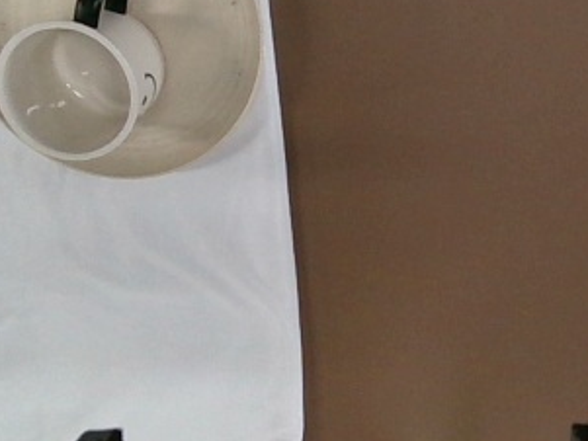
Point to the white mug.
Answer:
[75,88]

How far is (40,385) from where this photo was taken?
729 millimetres

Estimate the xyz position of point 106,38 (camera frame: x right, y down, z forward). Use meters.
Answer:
(-0.125, -0.124, 0.523)

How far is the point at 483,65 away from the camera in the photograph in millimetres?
567

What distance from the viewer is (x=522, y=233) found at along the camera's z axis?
0.619 m

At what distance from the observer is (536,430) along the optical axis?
697 millimetres

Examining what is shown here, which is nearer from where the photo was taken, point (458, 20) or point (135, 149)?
point (458, 20)

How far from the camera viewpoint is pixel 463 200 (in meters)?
0.614

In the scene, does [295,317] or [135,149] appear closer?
[135,149]

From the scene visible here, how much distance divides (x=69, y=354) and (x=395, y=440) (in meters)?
0.306

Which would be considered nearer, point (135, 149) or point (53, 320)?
point (135, 149)

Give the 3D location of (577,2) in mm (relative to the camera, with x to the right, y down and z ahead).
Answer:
(213, -164, 538)

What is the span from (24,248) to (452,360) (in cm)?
38.1

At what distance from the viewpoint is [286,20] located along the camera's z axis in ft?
1.887

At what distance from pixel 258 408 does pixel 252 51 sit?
1.081 feet

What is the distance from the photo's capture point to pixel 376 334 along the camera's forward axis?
676 mm

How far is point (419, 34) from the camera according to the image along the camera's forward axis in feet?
1.853

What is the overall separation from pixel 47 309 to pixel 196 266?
0.140m
